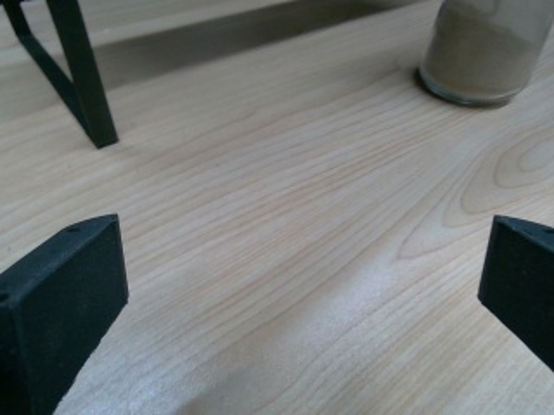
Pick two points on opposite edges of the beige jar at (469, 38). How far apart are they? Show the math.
Physical size ≈ 5.3 cm
Edge pixels: (433, 26), (536, 61)
Size in the image = √((536 - 433)² + (61 - 26)²) = 109 px
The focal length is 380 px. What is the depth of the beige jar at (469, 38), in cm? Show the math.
Depth = focal length · physical size / size in the image = 380 · 5.3 / 109 = 18.5 cm
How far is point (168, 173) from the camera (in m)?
0.162
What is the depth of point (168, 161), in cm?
16.8
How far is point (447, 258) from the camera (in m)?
0.131
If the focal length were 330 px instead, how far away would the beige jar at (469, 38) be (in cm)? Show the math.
Depth = focal length · physical size / size in the image = 330 · 5.3 / 109 = 16.0 cm
